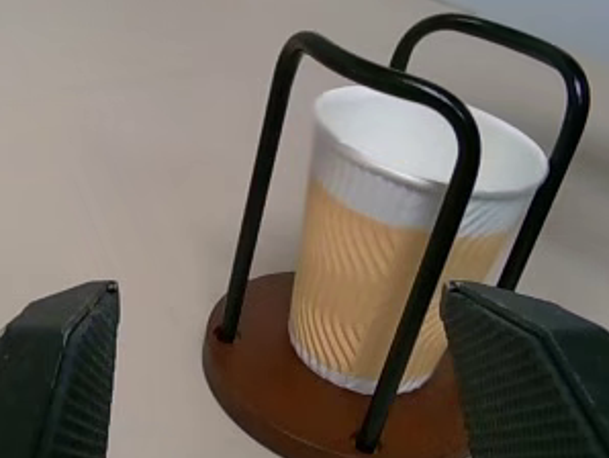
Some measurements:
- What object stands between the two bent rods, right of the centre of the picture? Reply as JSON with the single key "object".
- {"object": "paper cup"}
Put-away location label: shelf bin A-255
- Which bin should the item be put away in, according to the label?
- A-255
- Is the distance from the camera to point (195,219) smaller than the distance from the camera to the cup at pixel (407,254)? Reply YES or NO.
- NO
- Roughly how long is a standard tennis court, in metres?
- About 24 metres
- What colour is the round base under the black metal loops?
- Reddish brown
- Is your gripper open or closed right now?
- Open
